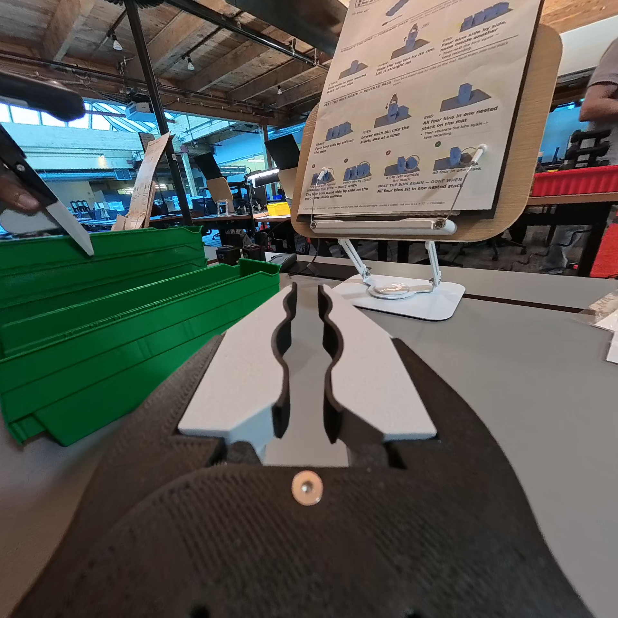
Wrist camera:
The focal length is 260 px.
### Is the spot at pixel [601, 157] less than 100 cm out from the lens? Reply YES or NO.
NO

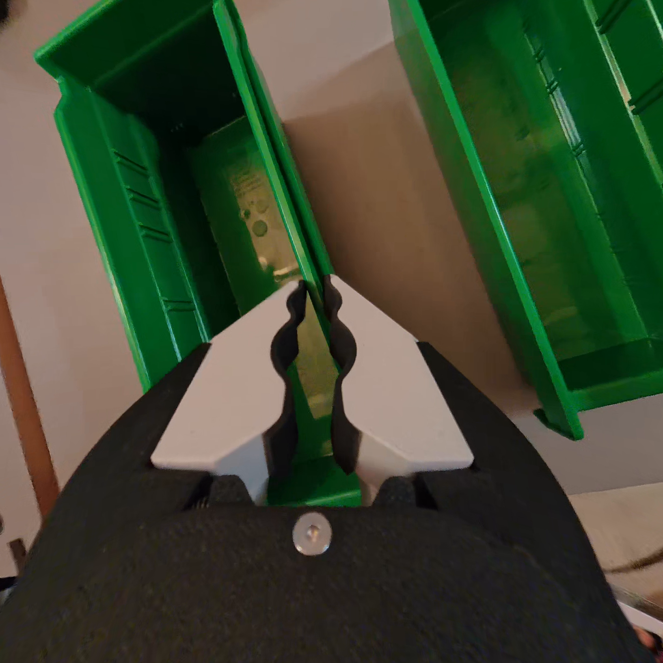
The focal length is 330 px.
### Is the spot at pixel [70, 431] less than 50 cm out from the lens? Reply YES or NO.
YES

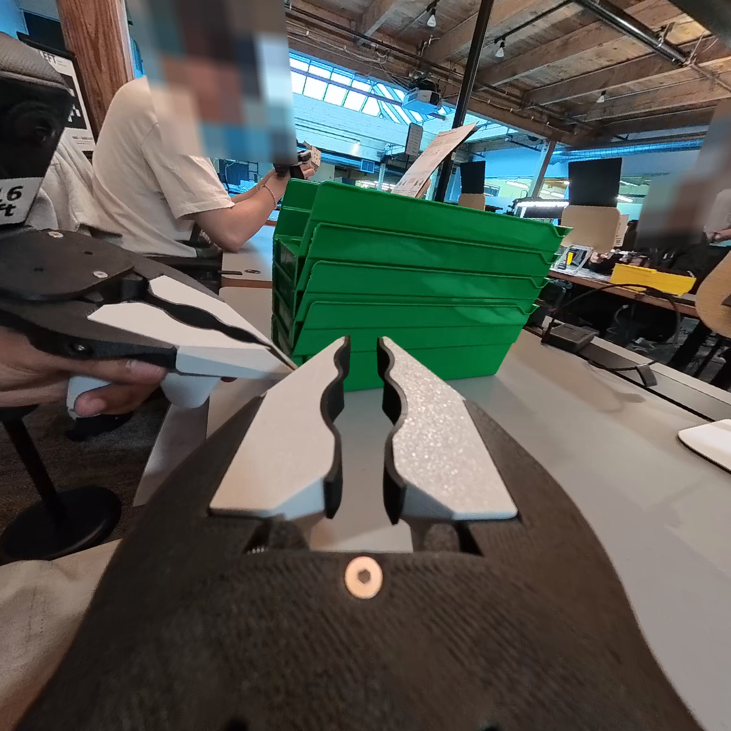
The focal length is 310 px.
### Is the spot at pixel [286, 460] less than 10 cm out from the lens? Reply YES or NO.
YES

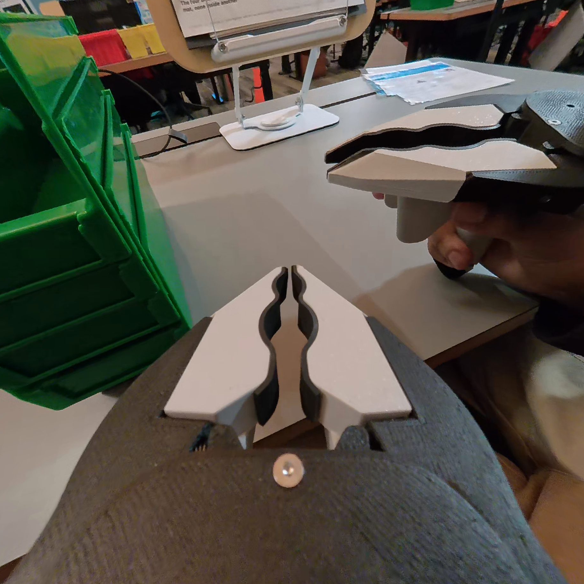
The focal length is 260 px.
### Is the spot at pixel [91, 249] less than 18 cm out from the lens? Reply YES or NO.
YES

